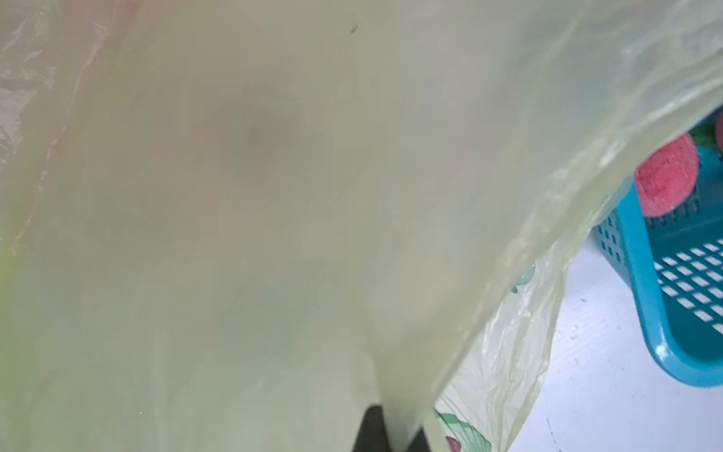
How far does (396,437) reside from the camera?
8.8 cm

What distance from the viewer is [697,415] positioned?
0.36 metres

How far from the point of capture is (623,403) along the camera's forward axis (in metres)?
0.36

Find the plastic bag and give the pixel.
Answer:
(310, 106)

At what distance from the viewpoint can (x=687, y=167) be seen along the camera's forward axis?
0.28 m

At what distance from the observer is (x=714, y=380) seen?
0.24 metres

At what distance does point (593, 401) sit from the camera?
0.36 meters

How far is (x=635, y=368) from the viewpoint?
0.36m
